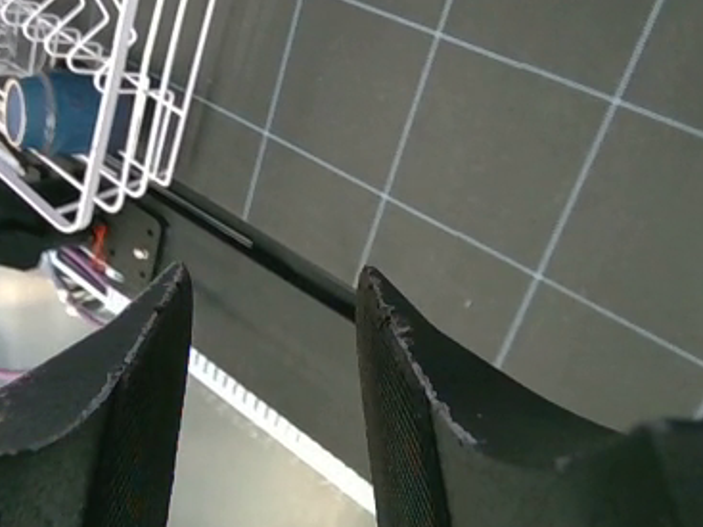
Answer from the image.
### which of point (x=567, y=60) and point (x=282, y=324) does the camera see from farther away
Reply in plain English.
Point (x=282, y=324).

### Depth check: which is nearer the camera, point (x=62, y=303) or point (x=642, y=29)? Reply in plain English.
Going with point (x=642, y=29).

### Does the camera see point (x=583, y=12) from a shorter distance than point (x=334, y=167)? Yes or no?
yes

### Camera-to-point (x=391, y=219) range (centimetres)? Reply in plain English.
Depth: 49.2 cm.

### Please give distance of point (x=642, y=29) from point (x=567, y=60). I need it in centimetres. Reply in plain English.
Somewhere around 4.0 cm.

